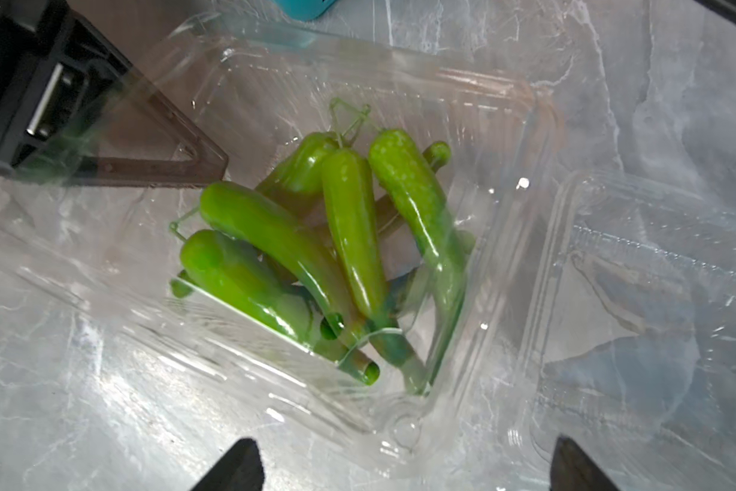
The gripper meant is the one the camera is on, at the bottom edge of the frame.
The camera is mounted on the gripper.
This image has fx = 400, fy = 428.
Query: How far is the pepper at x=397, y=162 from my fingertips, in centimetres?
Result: The distance separating the pepper at x=397, y=162 from the fingertips is 11.6 centimeters.
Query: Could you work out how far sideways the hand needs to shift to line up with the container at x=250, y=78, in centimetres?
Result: For the fingers to line up with the container at x=250, y=78, the hand should shift 9.9 centimeters to the left.
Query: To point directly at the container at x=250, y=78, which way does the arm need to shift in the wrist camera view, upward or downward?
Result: In my own camera frame, to point at the container at x=250, y=78 I have to go up.
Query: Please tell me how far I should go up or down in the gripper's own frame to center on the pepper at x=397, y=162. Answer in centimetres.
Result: The TCP, moving up or down in the gripper's own frame to center on the pepper at x=397, y=162, needs to go 3.3 centimeters up.
